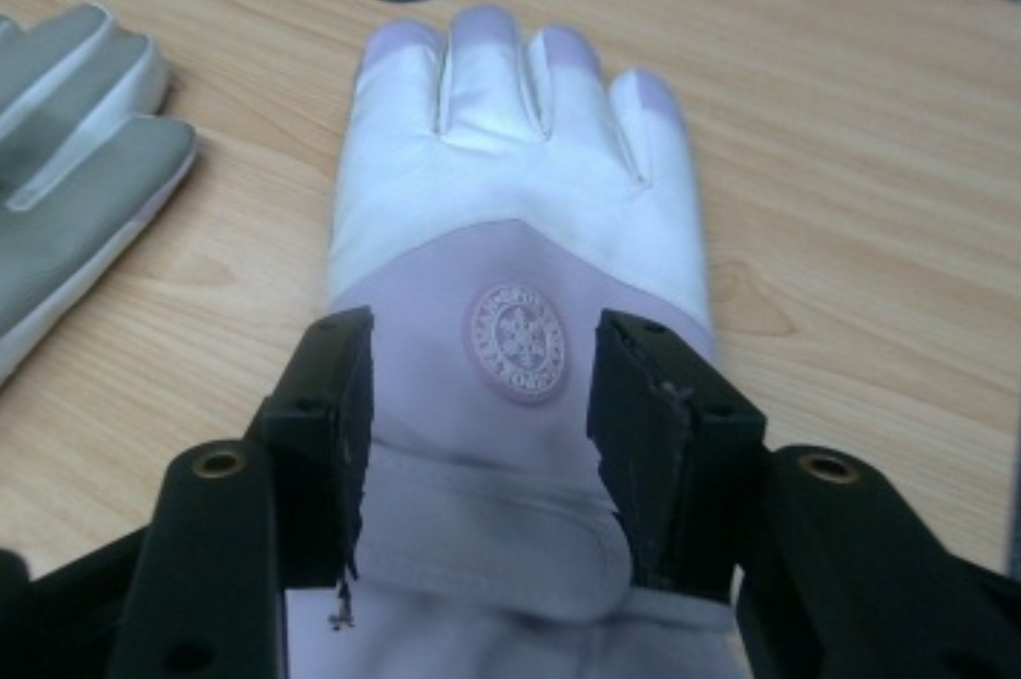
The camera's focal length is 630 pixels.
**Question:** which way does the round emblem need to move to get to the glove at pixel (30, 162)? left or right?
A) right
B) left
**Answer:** B

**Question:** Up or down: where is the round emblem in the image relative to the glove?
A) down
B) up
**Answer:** A

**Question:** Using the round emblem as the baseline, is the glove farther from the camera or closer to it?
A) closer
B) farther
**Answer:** B

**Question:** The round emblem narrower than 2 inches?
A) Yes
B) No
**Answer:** A

